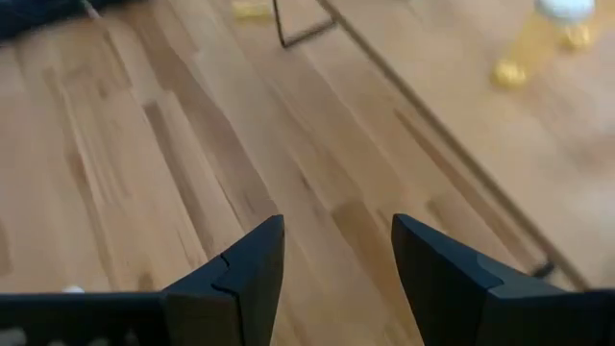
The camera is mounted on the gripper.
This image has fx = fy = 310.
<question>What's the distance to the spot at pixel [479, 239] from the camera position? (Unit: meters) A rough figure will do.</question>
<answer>0.32 m</answer>
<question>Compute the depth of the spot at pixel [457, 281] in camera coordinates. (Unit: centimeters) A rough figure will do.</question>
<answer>7 cm</answer>
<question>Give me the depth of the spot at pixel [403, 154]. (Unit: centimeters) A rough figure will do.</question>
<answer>36 cm</answer>
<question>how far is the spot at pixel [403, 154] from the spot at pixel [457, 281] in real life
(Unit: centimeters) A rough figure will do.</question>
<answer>31 cm</answer>
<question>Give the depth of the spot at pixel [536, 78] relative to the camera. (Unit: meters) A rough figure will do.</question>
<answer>0.22 m</answer>
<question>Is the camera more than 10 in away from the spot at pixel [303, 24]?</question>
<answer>Yes</answer>
